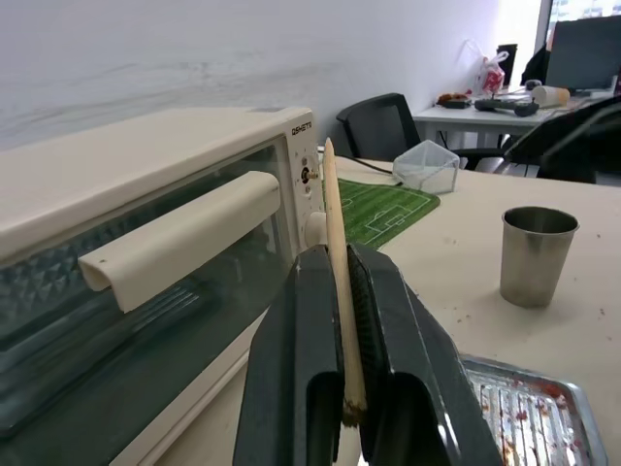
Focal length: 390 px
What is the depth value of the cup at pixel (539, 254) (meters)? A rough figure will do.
0.33 meters
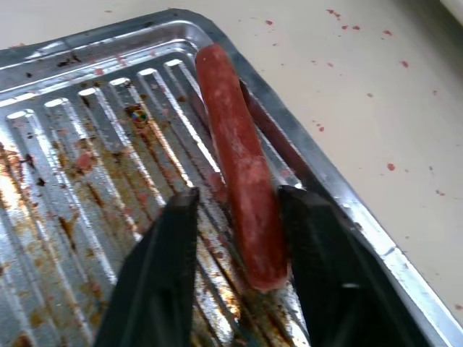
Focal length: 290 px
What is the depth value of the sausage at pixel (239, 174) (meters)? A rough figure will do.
0.10 meters
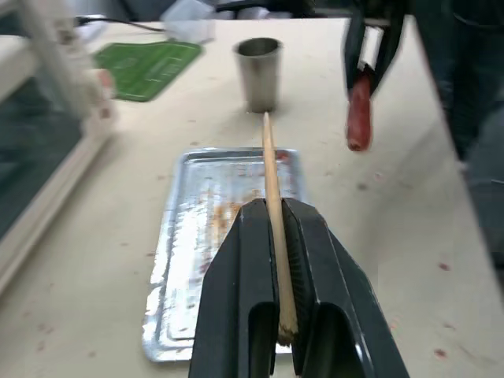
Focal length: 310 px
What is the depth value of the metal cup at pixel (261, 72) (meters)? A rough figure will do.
0.39 meters
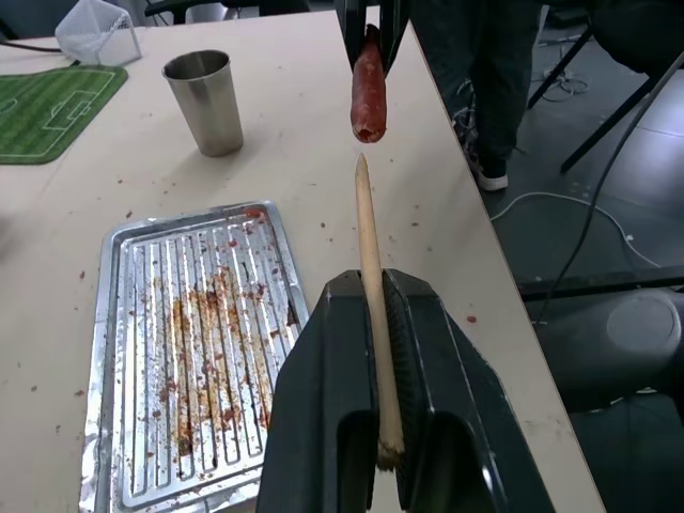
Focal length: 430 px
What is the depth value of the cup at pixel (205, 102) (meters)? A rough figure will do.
0.38 meters
